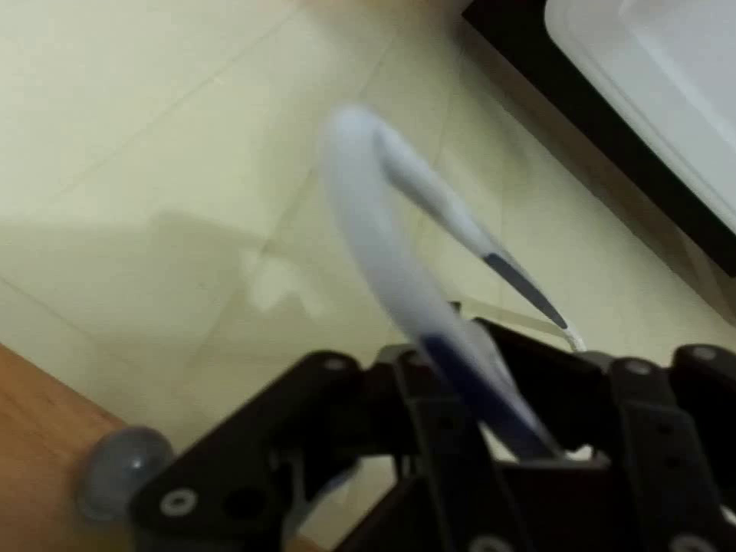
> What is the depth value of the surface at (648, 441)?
8.9 cm
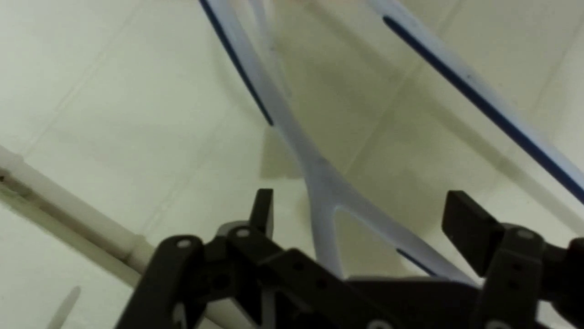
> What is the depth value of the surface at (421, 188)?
22.4 cm
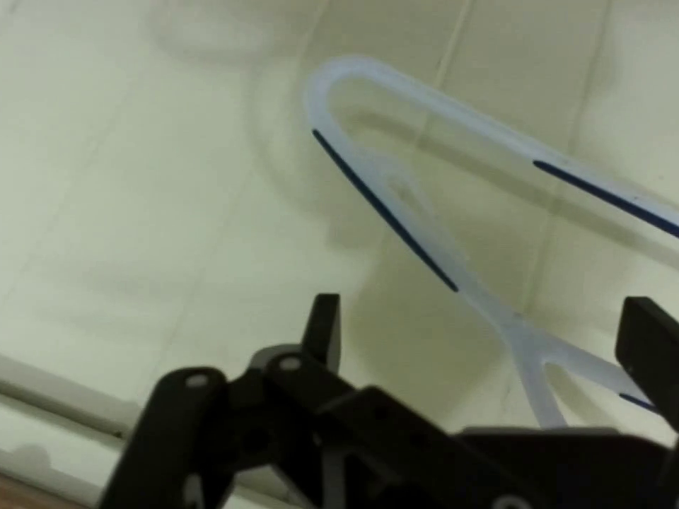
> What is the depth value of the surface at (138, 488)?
8.2 cm
